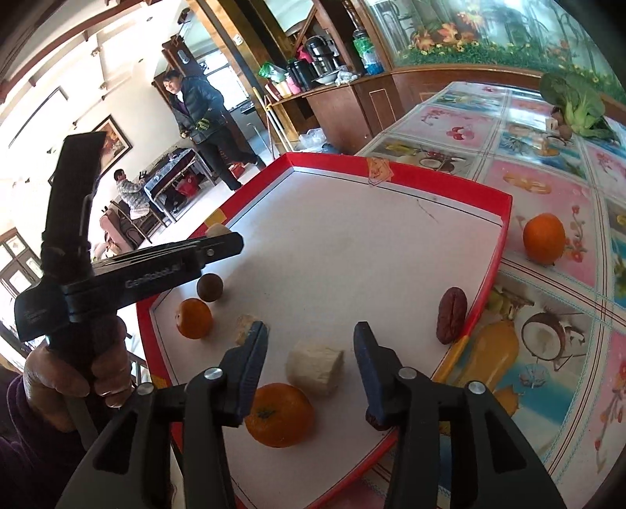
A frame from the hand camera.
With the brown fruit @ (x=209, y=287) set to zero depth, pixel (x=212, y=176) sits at 322.8 cm.
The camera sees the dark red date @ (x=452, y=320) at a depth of 10.6 cm.
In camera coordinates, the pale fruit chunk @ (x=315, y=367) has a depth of 11.3 cm.
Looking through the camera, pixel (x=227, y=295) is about 19.6 cm away.
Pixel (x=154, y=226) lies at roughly 323.9 cm from the camera.
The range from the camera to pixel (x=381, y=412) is 6.4 cm.
